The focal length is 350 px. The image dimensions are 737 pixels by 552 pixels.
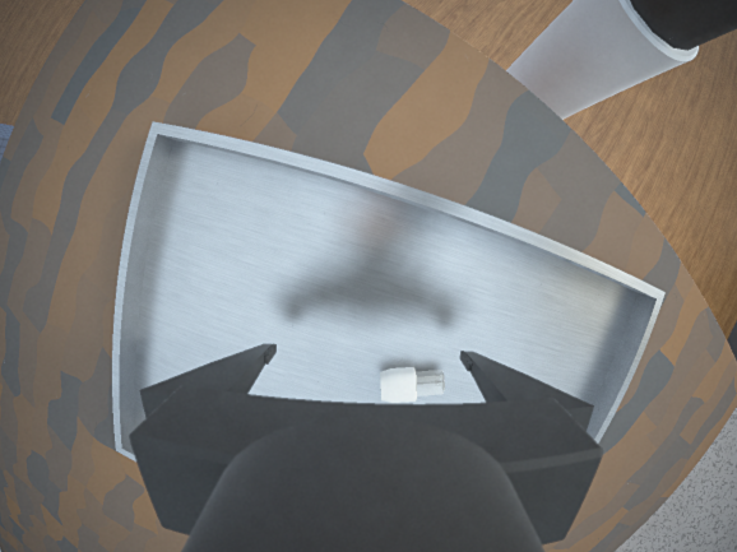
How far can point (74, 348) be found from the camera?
190mm

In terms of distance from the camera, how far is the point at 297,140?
16.9cm

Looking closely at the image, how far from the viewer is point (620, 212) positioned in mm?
173

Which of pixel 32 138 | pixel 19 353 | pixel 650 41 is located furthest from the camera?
pixel 19 353

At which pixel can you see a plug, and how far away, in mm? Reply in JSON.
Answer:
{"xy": [409, 384], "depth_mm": 172}

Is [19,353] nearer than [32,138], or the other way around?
[32,138]

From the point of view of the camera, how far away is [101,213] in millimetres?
175

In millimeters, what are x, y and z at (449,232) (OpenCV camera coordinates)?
(41, -22, 173)

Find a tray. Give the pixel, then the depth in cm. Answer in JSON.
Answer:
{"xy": [351, 284], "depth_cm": 17.8}

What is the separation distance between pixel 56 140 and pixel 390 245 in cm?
24.7

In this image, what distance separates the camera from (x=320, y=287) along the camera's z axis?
17.8cm

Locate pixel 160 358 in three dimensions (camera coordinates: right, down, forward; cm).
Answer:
(-12.8, 5.1, 18.6)

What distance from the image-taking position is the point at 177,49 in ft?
0.523

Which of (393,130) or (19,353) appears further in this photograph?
(19,353)

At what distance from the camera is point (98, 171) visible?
171 millimetres

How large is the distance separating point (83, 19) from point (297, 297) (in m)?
0.274

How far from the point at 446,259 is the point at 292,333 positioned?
89mm

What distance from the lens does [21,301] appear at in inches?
7.31

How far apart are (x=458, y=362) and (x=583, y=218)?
110 millimetres
